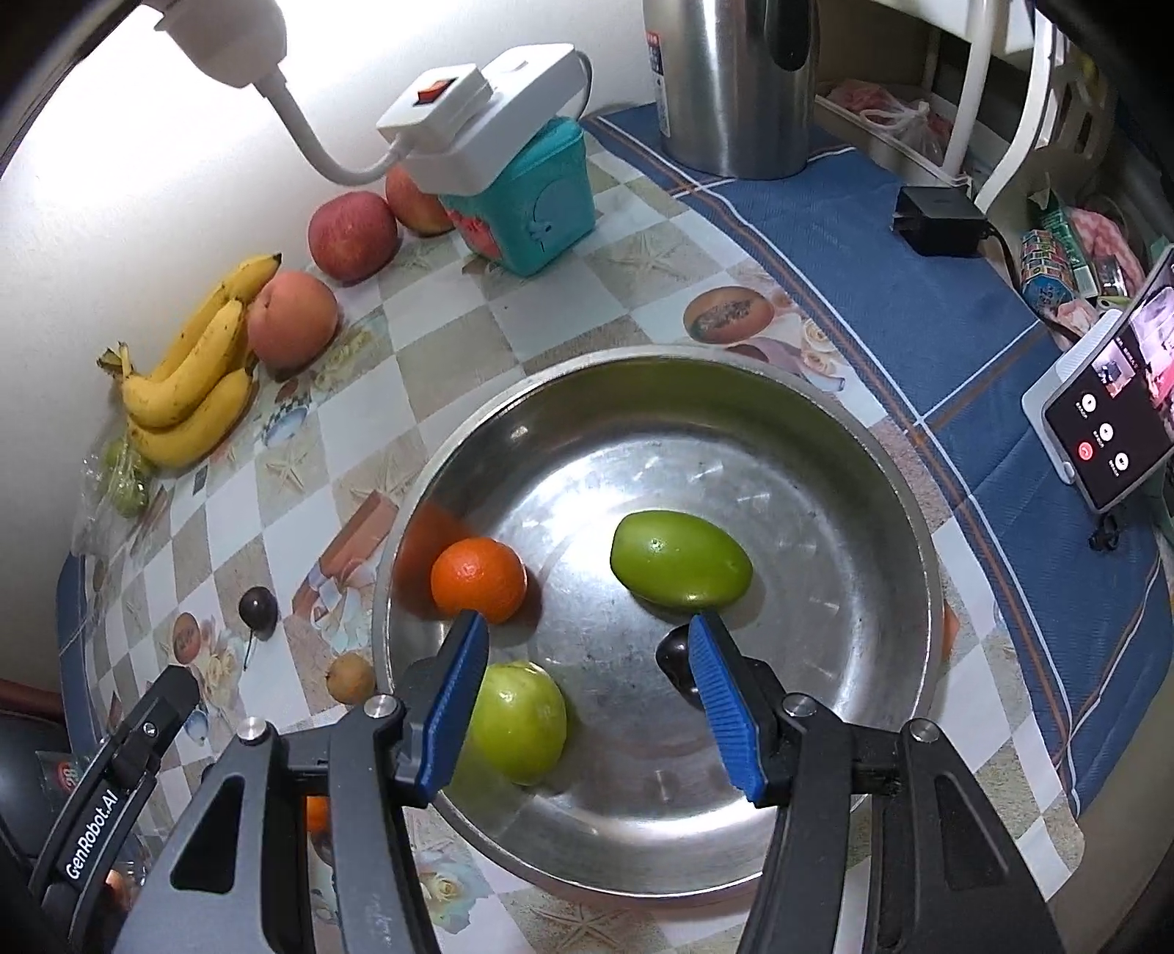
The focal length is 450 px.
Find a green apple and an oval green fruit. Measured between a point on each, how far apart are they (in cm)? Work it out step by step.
Green apple: pixel (516, 723), depth ≈ 15.3 cm
Oval green fruit: pixel (680, 559), depth ≈ 16.1 cm
Offset across the image ≈ 8.6 cm
Depth offset = 16.1 - 15.3 = 0.8 cm
Distance = √(offset across the image² + depth offset²) = √(8.6² + 0.8²) = 8.6 cm
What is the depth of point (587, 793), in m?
0.169
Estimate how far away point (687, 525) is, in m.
0.165
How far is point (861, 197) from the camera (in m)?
0.239
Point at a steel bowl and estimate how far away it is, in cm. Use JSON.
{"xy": [662, 367], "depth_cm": 18.9}
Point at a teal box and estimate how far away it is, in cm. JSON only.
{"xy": [527, 214], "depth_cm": 21.2}
